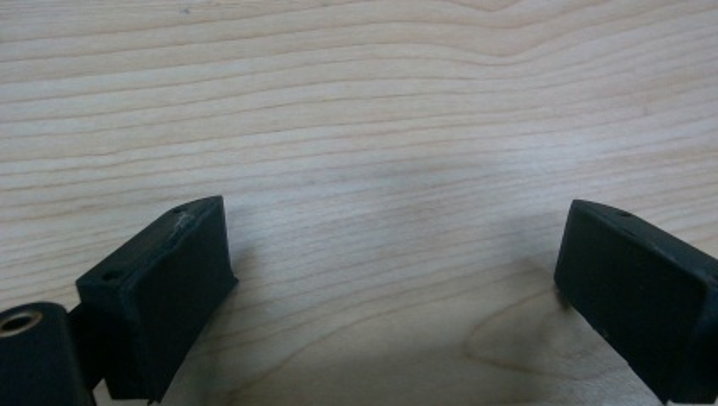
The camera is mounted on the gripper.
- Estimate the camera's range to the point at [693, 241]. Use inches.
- 4 in
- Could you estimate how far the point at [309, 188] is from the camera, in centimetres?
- 11 cm
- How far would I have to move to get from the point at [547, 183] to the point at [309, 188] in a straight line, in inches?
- 3 in
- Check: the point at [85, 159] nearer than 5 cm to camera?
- No
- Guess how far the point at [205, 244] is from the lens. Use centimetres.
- 8 cm
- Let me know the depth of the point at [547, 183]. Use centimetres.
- 11 cm
